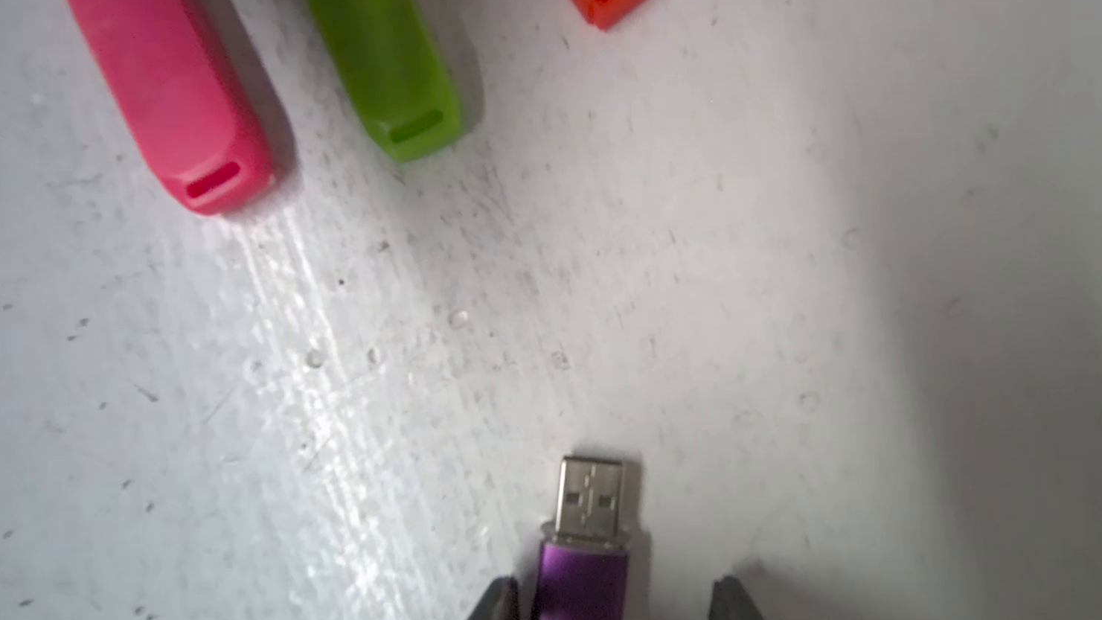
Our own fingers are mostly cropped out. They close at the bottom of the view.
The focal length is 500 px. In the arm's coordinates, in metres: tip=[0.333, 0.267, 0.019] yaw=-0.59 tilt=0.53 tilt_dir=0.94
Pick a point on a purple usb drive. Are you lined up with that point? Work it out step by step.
Purple usb drive: pixel (576, 619)
Going straight down, the gripper lands at: (616, 605)
Gap right in the picture ≈ -0.007 m
Gap up in the picture ≈ -0.001 m
Picture right, in the arm's axes = (cos(yaw), sin(yaw)) = (cos(-0.59), sin(-0.59)) = (0.831, -0.556)
Picture up, in the arm's axes = (-sin(yaw), cos(yaw)) = (0.556, 0.831)
Move = gap right · picture right + gap up · picture up = -0.007 · (0.831, -0.556) + (-0.001) · (0.556, 0.831) = (-0.006, 0.003) m
Target = tip + move = (0.333, 0.267) + (-0.006, 0.003) = (0.327, 0.270) m
Length of the move = √((-0.006)² + 0.003²) = 0.007 m
Lined up (within 0.02 m)? 0.007 < 0.02, so yes
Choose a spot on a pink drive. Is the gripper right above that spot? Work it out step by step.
Pink drive: pixel (154, 42)
Going straight down, the gripper lands at: (616, 605)
Gap right in the picture ≈ -0.085 m
Gap up in the picture ≈ 0.096 m
Picture right, in the arm's axes = (cos(yaw), sin(yaw)) = (cos(-0.59), sin(-0.59)) = (0.831, -0.556)
Picture up, in the arm's axes = (-sin(yaw), cos(yaw)) = (0.556, 0.831)
Move = gap right · picture right + gap up · picture up = -0.085 · (0.831, -0.556) + 0.096 · (0.556, 0.831) = (-0.017, 0.127) m
Target = tip + move = (0.333, 0.267) + (-0.017, 0.127) = (0.316, 0.394) m
Length of the move = √((-0.017)² + 0.127²) = 0.128 m
Lined up (within 0.02 m)? 0.128 ≥ 0.02, so no
